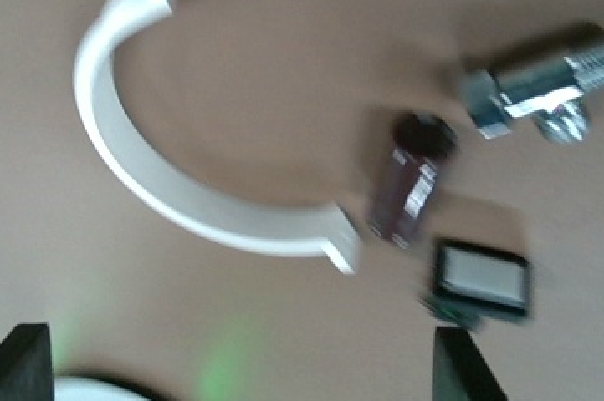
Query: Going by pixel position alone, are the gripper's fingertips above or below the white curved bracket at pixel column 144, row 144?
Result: Below.
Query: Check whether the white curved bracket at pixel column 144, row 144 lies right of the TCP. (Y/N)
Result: N.
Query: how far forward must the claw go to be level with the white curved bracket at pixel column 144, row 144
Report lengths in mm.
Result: 182 millimeters.
